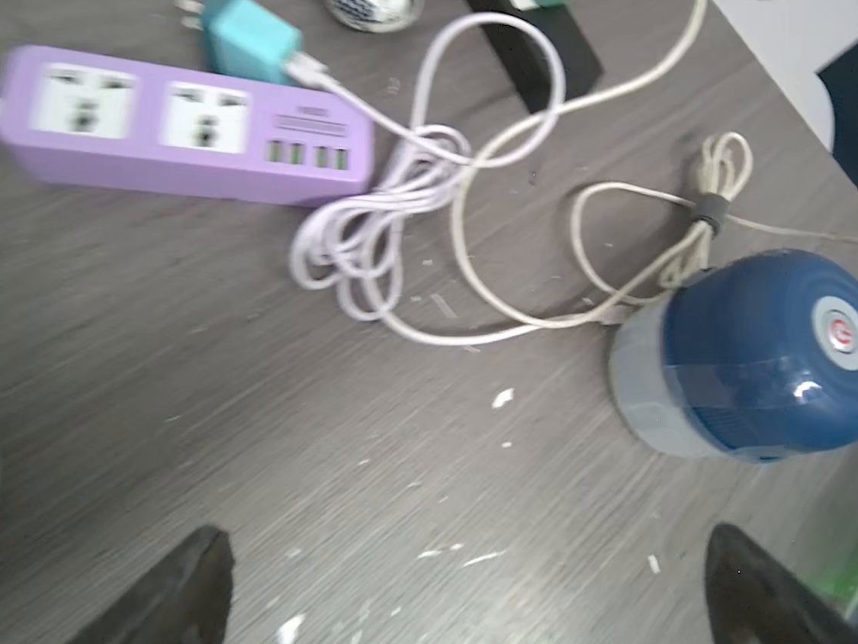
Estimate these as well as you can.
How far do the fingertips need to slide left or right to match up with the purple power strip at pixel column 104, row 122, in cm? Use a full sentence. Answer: Laterally, the purple power strip lies away from the gripper tips by 15.5 cm to the left.
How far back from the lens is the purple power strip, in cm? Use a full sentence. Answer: Looking through the camera, the purple power strip is about 22.5 cm away.
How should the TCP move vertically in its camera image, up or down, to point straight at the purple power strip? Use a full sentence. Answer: Seen from the hand camera, aiming at the purple power strip calls for a shift up.
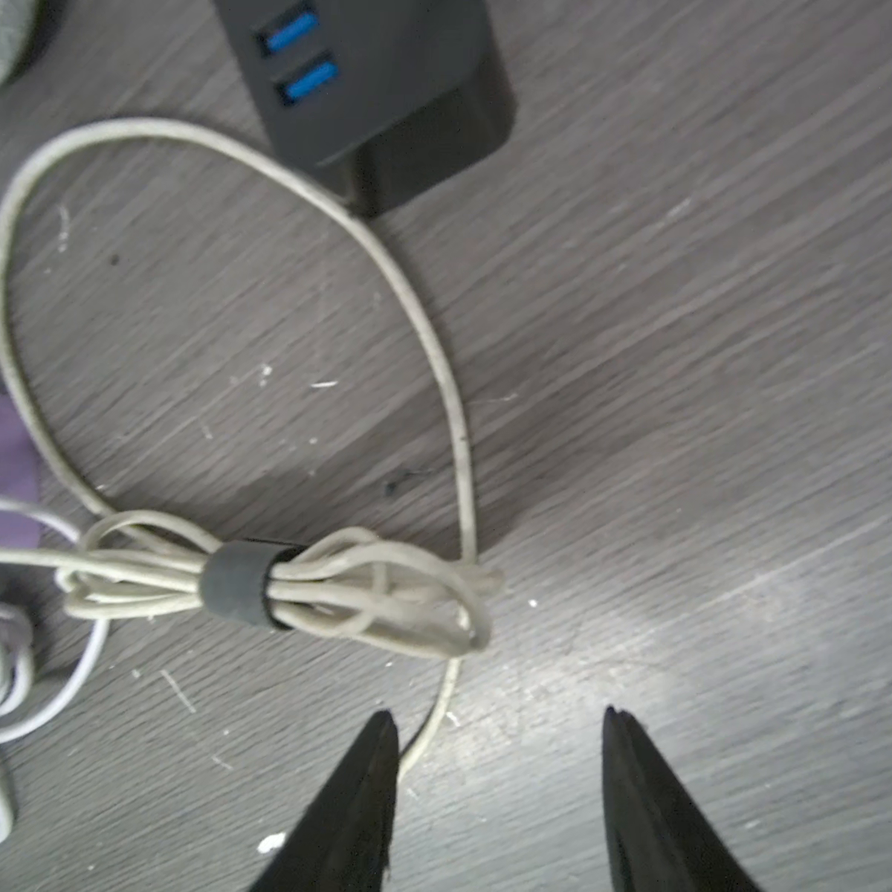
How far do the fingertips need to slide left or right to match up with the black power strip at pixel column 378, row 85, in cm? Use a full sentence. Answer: Laterally, the black power strip at pixel column 378, row 85 lies away from the gripper tips by 2.5 cm to the left.
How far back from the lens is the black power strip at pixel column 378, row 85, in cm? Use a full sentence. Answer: Looking through the camera, the black power strip at pixel column 378, row 85 is about 9.4 cm away.
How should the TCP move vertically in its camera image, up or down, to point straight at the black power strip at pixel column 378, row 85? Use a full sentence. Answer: Seen from the hand camera, aiming at the black power strip at pixel column 378, row 85 calls for a shift up.
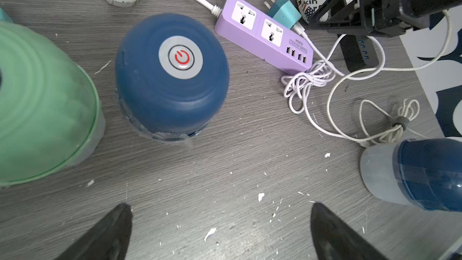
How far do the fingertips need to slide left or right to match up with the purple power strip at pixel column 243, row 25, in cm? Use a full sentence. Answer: Laterally, the purple power strip lies away from the gripper tips by 3.9 cm to the right.
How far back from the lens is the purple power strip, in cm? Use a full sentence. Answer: Looking through the camera, the purple power strip is about 26.2 cm away.
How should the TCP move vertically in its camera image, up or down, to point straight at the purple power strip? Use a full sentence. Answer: Seen from the hand camera, aiming at the purple power strip calls for a shift up.
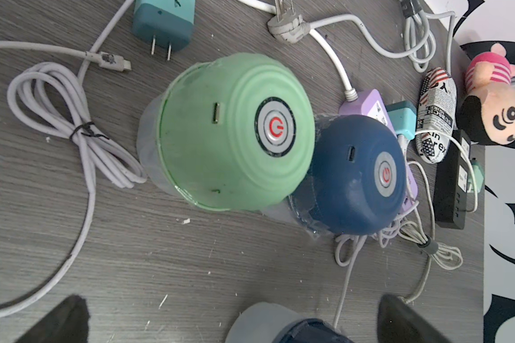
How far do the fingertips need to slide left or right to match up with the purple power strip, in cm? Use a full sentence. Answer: Laterally, the purple power strip lies away from the gripper tips by 16.8 cm to the right.
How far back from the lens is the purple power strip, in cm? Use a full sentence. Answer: Looking through the camera, the purple power strip is about 35.4 cm away.
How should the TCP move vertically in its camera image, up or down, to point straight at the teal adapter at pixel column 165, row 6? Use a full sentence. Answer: Seen from the hand camera, aiming at the teal adapter at pixel column 165, row 6 calls for a shift up.
